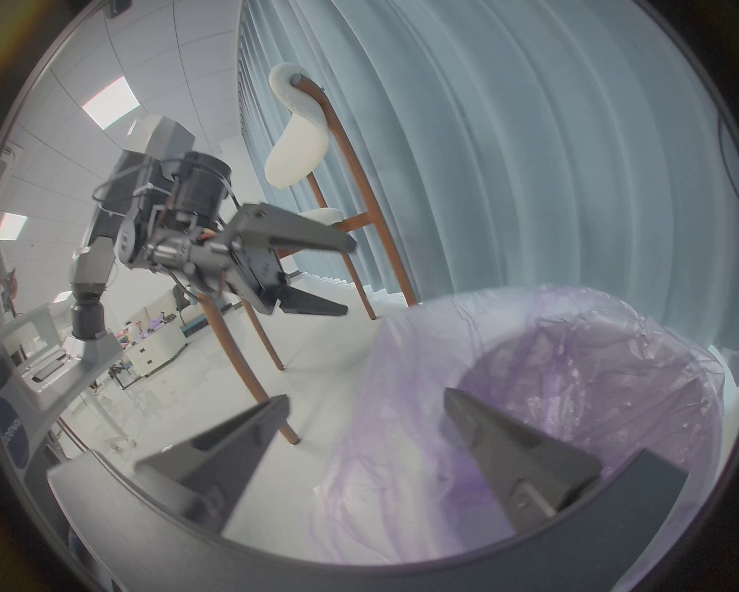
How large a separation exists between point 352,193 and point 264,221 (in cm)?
74.1

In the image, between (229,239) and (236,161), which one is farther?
(236,161)

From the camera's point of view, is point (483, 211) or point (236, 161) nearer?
point (483, 211)

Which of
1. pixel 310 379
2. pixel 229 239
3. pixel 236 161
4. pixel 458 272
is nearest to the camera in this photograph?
pixel 229 239

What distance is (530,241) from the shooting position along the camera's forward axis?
0.310 meters

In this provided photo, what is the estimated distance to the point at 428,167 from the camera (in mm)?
389

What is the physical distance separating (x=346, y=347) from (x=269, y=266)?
59.1cm

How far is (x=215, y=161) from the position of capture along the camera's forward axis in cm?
14.7

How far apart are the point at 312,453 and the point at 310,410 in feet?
0.472

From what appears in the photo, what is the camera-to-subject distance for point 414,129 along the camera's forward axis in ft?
1.182

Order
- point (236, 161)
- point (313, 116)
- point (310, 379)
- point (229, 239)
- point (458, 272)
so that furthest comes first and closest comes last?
point (236, 161) → point (310, 379) → point (458, 272) → point (313, 116) → point (229, 239)

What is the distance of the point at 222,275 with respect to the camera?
0.139 m

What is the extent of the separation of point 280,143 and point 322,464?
2.923 ft

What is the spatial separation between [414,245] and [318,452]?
2.020 ft

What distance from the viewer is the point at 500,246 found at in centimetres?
41.6

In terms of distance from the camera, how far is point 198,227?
14.4cm

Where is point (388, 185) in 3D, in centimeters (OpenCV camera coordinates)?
(6.2, -33.9, 56.1)

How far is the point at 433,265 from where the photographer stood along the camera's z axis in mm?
595

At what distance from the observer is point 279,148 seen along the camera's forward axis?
539 millimetres

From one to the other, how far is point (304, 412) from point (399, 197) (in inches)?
26.73

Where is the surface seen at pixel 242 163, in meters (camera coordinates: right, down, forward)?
(-1.868, -1.964, 2.310)

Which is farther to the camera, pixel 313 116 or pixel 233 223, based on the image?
pixel 313 116

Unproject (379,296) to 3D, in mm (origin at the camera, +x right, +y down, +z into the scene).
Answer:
(61, 1, 1032)
